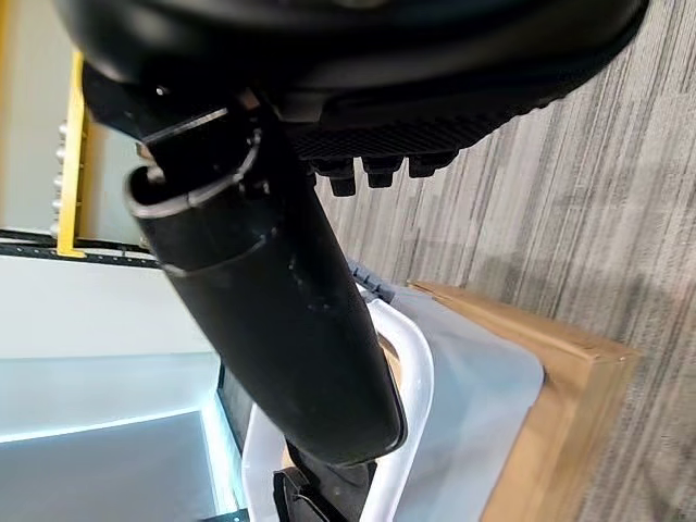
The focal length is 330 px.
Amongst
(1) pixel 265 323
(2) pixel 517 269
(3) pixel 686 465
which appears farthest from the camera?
(2) pixel 517 269

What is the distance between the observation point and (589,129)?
0.65 m

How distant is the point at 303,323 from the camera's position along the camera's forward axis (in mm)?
65

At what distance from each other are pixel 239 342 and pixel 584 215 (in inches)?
30.05

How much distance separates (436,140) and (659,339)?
67.6 cm

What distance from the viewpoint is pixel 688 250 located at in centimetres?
50.5

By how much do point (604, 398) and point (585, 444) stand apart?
76mm

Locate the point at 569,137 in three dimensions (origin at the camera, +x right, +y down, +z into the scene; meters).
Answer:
(0.463, -0.276, 0.682)

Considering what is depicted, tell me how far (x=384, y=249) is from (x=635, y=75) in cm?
76.5

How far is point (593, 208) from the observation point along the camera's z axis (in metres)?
0.63

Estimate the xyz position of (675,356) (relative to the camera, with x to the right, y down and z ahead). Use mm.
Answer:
(512, 133, 503)

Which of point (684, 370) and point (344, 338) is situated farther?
point (684, 370)

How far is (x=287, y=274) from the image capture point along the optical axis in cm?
6.0

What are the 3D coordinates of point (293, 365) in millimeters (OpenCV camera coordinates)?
(-11, 20, 68)

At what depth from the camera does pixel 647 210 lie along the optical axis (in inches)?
21.91

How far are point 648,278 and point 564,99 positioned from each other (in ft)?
1.35

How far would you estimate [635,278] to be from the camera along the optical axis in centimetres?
56.0

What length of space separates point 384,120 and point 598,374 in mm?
569

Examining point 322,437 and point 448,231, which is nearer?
point 322,437

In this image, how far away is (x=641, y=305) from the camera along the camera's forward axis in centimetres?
54.9

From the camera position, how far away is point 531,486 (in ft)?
1.61

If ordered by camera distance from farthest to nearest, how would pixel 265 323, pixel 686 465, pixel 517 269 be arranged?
pixel 517 269, pixel 686 465, pixel 265 323
